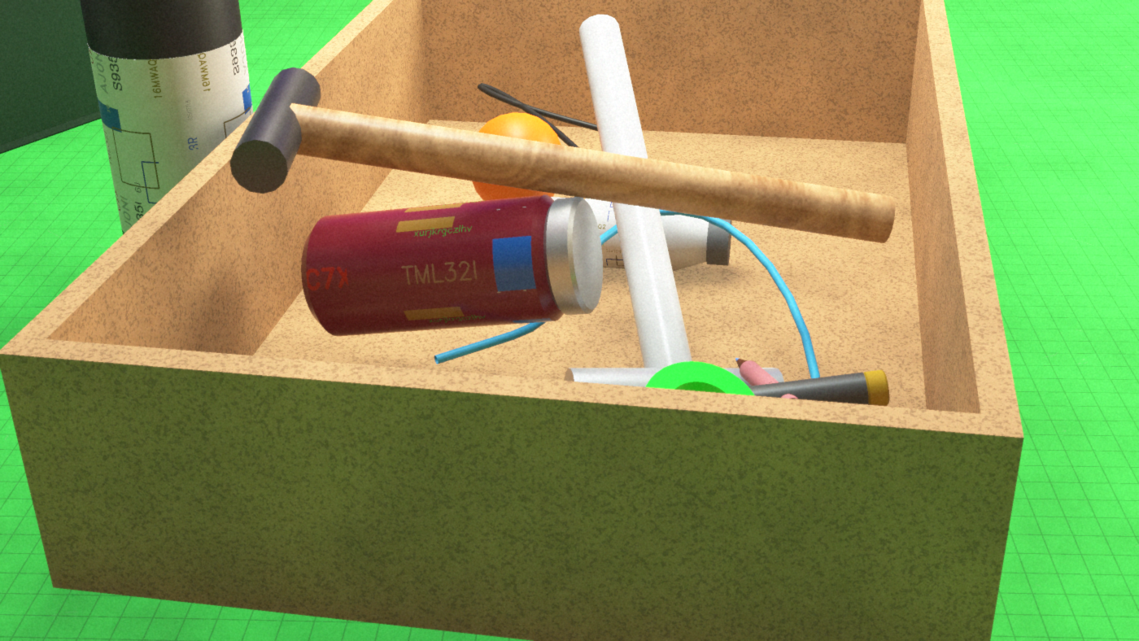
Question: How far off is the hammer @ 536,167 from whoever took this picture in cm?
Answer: 70.7 centimeters.

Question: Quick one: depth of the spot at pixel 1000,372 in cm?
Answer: 54.6 centimeters.

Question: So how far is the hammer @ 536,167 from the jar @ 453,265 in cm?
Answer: 6.5 centimeters.

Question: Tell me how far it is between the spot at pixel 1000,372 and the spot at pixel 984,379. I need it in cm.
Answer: 0.9 centimeters.

